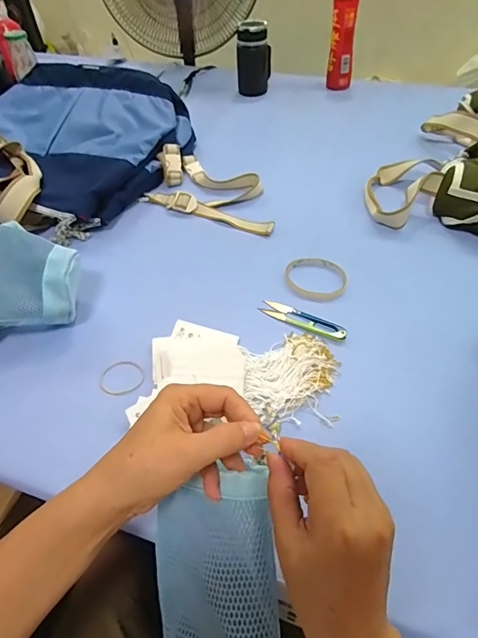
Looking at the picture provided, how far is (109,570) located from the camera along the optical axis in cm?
54.7

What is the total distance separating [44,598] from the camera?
261mm

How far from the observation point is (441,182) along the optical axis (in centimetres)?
65.6

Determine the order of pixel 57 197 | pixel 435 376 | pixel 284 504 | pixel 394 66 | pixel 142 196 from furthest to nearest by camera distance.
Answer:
pixel 394 66
pixel 142 196
pixel 57 197
pixel 435 376
pixel 284 504

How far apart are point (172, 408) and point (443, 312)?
42.0 centimetres

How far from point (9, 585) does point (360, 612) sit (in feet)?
0.68

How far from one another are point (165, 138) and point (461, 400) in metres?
0.66

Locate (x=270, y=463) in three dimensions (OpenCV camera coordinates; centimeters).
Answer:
(2.1, 9.6, 27.0)

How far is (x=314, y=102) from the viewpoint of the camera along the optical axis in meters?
1.04

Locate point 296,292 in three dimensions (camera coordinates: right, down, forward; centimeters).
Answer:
(8.1, -3.7, 57.8)

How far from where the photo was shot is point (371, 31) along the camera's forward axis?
1852mm

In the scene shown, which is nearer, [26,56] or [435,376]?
[435,376]

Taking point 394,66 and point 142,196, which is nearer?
point 142,196

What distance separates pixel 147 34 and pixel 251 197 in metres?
0.75

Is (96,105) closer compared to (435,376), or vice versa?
(435,376)

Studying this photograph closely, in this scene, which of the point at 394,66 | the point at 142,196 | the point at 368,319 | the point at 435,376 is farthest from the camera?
the point at 394,66

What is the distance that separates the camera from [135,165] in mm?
719

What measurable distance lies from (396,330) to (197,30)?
117.0 centimetres

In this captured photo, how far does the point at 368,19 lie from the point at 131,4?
49.82 inches

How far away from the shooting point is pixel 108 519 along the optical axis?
0.26 metres

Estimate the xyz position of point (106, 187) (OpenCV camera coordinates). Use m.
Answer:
(-0.221, -0.219, 0.680)

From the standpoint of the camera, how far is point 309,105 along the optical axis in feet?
3.37

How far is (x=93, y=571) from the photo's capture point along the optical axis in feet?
1.79
